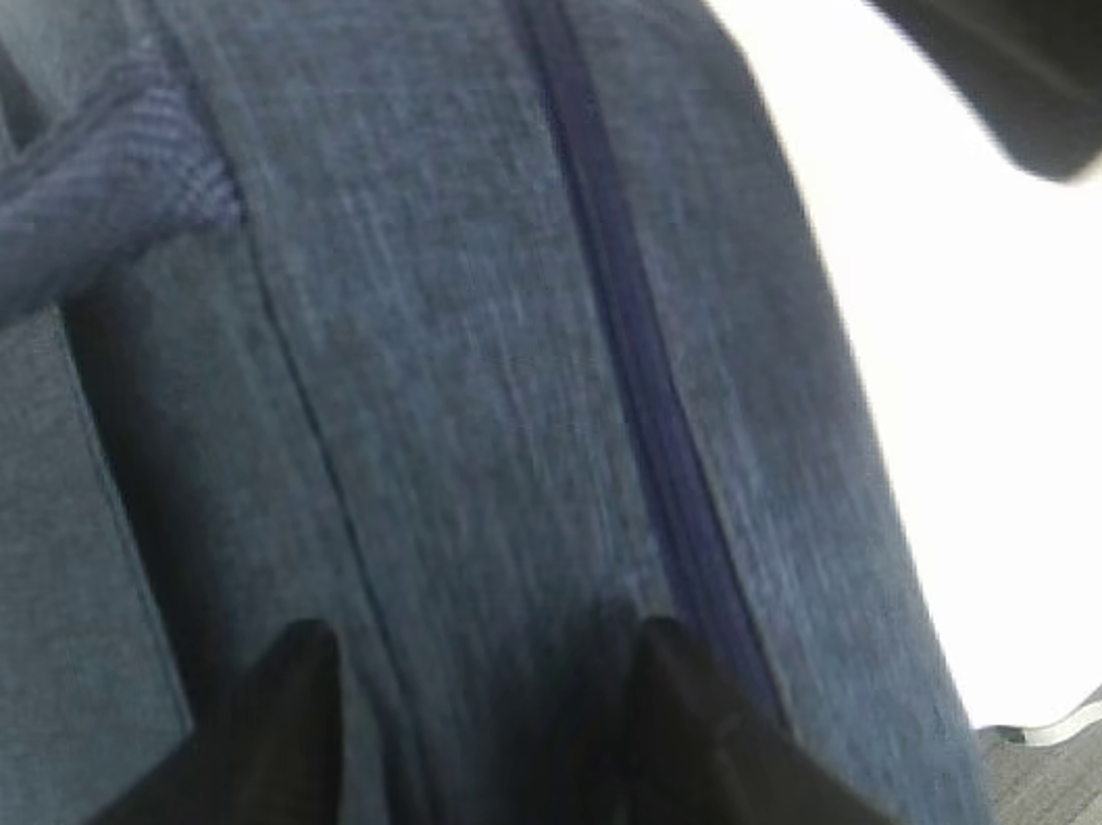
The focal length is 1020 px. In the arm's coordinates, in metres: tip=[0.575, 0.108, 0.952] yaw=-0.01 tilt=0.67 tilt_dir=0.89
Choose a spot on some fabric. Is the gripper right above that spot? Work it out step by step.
Fabric: at (348, 403)
Going straight down, the gripper lands at: (491, 725)
Offset right in the image ≈ -0.020 m
Offset up in the image ≈ 0.036 m
Image right, in the arm's axes = (cos(yaw), sin(yaw)) = (cos(-0.01), sin(-0.01)) = (1.000, -0.010)
Image up, in the arm's axes = (-sin(yaw), cos(yaw)) = (0.010, 1.000)
Move = offset right × image right + offset up × image up = -0.020 × (1.000, -0.010) + 0.036 × (0.010, 1.000) = (-0.020, 0.036) m
Target = tip + move = (0.575, 0.108) + (-0.020, 0.036) = (0.555, 0.144) m
Length of the move = √((-0.020)² + 0.036²) = 0.041 m
Lined up (within 0.02 m)? 0.041 ≥ 0.02, so no
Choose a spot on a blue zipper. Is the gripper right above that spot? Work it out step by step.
Blue zipper: at (696, 555)
Going straight down, the gripper lands at: (491, 725)
Offset right in the image ≈ 0.025 m
Offset up in the image ≈ 0.019 m
Image right, in the arm's axes = (cos(yaw), sin(yaw)) = (cos(-0.01), sin(-0.01)) = (1.000, -0.010)
Image up, in the arm's axes = (-sin(yaw), cos(yaw)) = (0.010, 1.000)
Move = offset right × image right + offset up × image up = 0.025 × (1.000, -0.010) + 0.019 × (0.010, 1.000) = (0.025, 0.019) m
Target = tip + move = (0.575, 0.108) + (0.025, 0.019) = (0.600, 0.127) m
Length of the move = √(0.025² + 0.019²) = 0.031 m
Lined up (within 0.02 m)? 0.031 ≥ 0.02, so no
